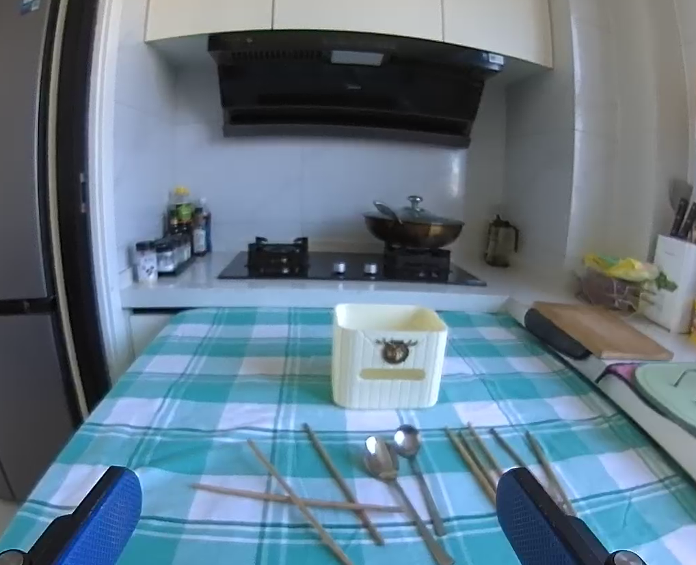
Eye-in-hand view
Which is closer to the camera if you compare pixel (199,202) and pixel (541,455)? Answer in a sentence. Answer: I'd say pixel (541,455).
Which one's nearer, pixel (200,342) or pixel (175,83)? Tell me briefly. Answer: Pixel (200,342).
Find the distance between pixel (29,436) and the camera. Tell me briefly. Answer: Close to 98.8 centimeters.
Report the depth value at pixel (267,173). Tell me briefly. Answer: Roughly 152.7 centimeters from the viewpoint.
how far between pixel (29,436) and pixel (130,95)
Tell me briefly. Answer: roughly 107.8 centimeters
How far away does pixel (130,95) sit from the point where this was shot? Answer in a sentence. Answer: It's about 98.2 centimeters away.
